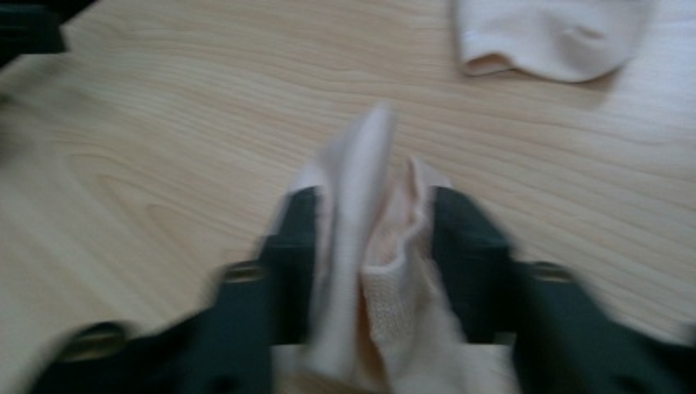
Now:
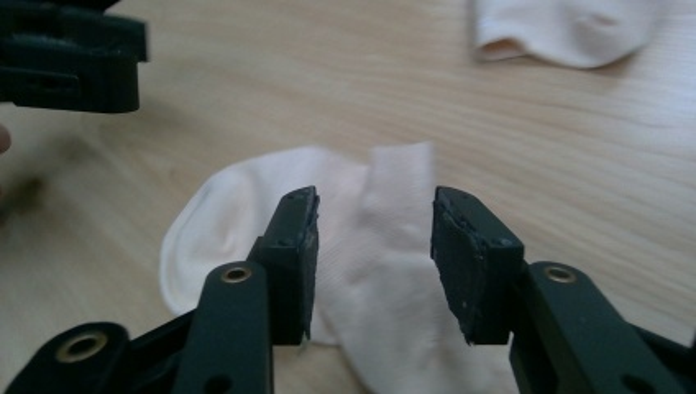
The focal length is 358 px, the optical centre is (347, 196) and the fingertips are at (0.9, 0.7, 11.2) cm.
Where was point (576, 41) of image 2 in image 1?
[563, 55]
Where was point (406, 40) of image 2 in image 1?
[388, 53]
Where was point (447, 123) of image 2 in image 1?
[437, 145]
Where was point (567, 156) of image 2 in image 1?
[561, 179]
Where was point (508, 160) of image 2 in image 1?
[502, 184]
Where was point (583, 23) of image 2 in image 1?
[569, 36]
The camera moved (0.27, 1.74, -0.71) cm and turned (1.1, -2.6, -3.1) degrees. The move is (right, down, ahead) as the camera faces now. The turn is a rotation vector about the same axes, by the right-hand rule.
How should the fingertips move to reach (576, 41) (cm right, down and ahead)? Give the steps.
In image 1: (563, 55)
Lens distortion: small
Corrected for the turn = (563, 55) rotated by (-1.1, 2.6, 3.1) degrees = (592, 71)
Parallax in y = 71 - 41 = 30 px
Pixels from centre = 71 - 196 = -125 px
Depth = (focal length * move down - pixels from centre * move ahead) / parallax = (358 * 1.74 - (-125) * (-0.71)) / 30 = (622.92 - 88.75) / 30 = 534.17 / 30 = 17.8 cm
Right of the camera = (x - centre x) * depth / focal length = (576 - 347) * 17.8 / 358 = 11.4 cm
Down from the camera = (y - centre y) * depth / focal length = (41 - 196) * 17.8 / 358 = -7.7 cm
Offset = (right, down, depth) - fingertips = (11.4, -7.7, 17.8) - (0.9, 0.7, 11.2) = (10.5, -8.4, 6.6) cm
Between the fingers? no
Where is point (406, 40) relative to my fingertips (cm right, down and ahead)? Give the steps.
In image 1: (388, 53)
Lens distortion: small
Corrected for the turn = (388, 53) rotated by (-1.1, 2.6, 3.1) degrees = (412, 63)
Parallax in y = 63 - 40 = 23 px
Pixels from centre = 63 - 196 = -133 px
Depth = (focal length * move down - pixels from centre * move ahead) / parallax = (358 * 1.74 - (-133) * (-0.71)) / 23 = (622.92 - 94.43) / 23 = 528.49 / 23 = 23.0 cm
Right of the camera = (x - centre x) * depth / focal length = (406 - 347) * 23.0 / 358 = 3.8 cm
Down from the camera = (y - centre y) * depth / focal length = (40 - 196) * 23.0 / 358 = -10.0 cm
Offset = (right, down, depth) - fingertips = (3.8, -10.0, 23.0) - (0.9, 0.7, 11.2) = (2.9, -10.7, 11.8) cm
Between the fingers? no
